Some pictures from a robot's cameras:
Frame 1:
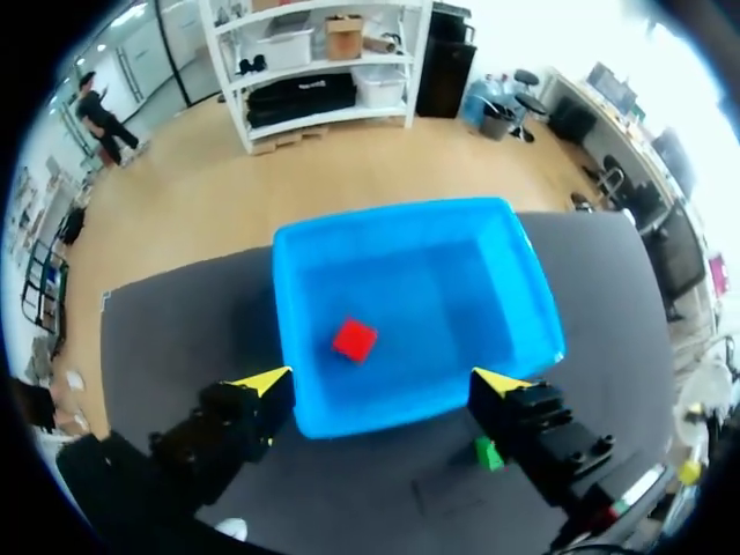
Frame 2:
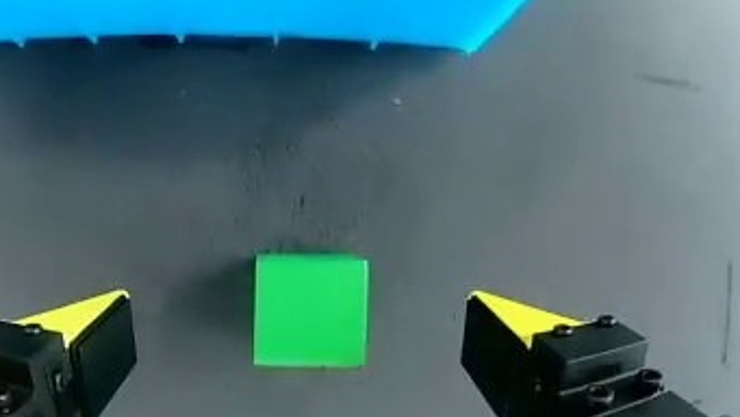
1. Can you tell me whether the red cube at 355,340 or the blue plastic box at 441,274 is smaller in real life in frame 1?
The red cube
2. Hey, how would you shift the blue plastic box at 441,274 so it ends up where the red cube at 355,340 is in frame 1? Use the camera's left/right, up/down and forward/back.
Left by 3.4 inches, then down by 2.3 inches, then back by 2.3 inches
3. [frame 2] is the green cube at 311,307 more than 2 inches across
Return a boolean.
False
